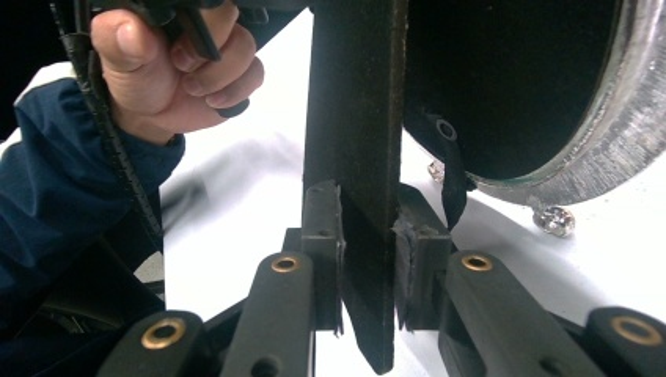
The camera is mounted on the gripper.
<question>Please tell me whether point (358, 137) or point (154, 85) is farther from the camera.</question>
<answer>point (154, 85)</answer>
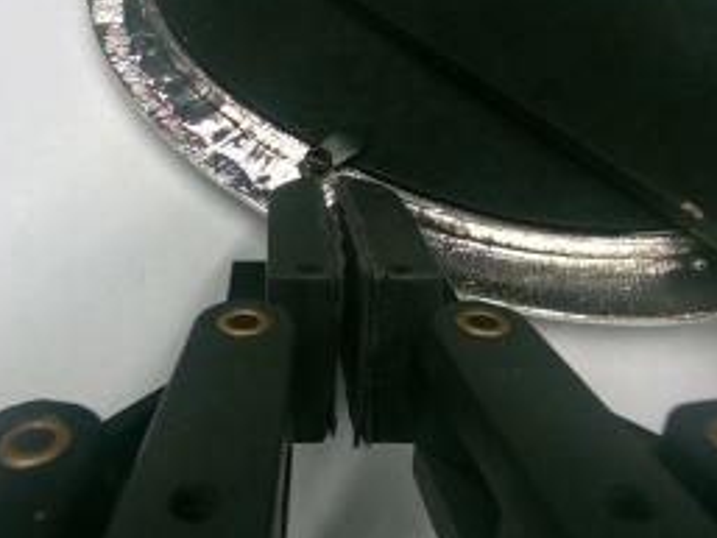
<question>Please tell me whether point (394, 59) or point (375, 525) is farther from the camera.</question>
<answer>point (394, 59)</answer>
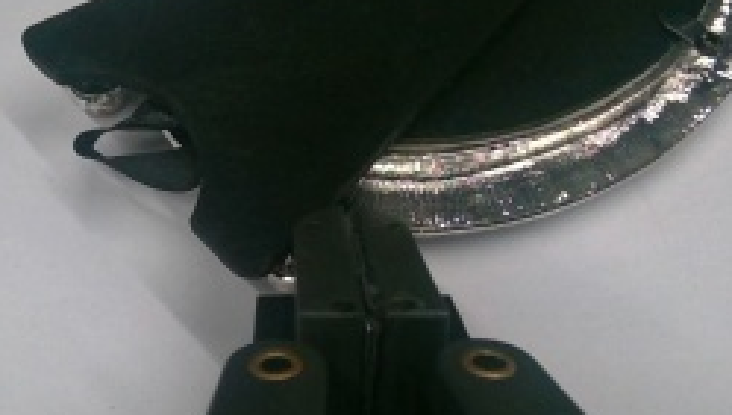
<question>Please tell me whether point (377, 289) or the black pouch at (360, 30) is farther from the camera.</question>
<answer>black pouch at (360, 30)</answer>
